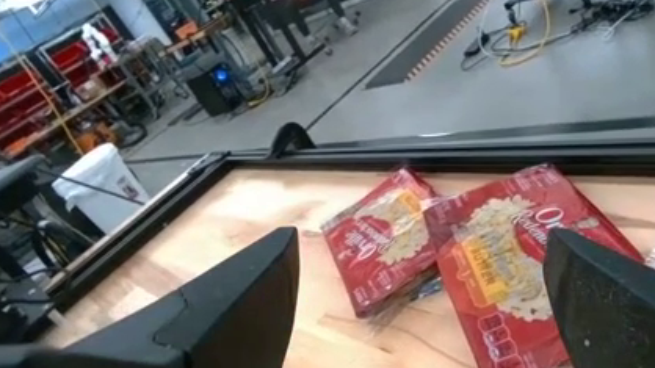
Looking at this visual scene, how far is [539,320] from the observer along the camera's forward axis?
26.0cm

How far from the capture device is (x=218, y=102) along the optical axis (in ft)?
15.491

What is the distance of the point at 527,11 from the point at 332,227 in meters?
3.442

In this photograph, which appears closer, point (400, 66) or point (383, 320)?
point (383, 320)

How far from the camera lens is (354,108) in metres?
3.466

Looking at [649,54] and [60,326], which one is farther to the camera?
[649,54]

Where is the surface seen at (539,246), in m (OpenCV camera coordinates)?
(0.132, 0.039, 0.301)

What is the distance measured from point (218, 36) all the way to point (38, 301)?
4.184m

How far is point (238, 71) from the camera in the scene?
4.636 metres

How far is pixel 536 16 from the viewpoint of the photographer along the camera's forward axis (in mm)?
3209

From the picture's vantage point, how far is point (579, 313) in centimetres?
8.7

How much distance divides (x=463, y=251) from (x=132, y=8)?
4965 mm

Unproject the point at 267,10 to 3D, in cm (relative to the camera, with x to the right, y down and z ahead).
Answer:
(-52.3, -154.8, 447.1)

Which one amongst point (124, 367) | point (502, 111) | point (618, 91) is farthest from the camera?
point (502, 111)

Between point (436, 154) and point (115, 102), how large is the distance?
467.9 cm

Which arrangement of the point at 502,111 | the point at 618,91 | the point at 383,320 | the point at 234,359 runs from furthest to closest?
1. the point at 502,111
2. the point at 618,91
3. the point at 383,320
4. the point at 234,359

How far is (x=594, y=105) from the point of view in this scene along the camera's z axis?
2.028m

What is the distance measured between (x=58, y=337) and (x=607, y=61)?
7.990 ft

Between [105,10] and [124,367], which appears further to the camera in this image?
[105,10]

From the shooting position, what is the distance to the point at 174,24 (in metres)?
4.664

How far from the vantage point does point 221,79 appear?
461.0 centimetres

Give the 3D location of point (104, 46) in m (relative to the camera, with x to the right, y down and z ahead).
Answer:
(-1.918, -1.202, 4.505)

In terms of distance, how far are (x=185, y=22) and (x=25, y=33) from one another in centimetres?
127.1
